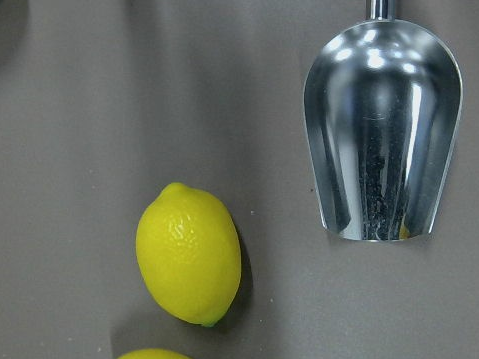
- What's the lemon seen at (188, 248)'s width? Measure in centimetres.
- 6.9 centimetres
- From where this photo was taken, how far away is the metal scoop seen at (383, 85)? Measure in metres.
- 0.284 metres
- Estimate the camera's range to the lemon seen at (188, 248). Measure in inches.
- 10.9 inches
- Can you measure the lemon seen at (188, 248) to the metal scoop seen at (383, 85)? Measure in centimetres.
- 15.4 centimetres
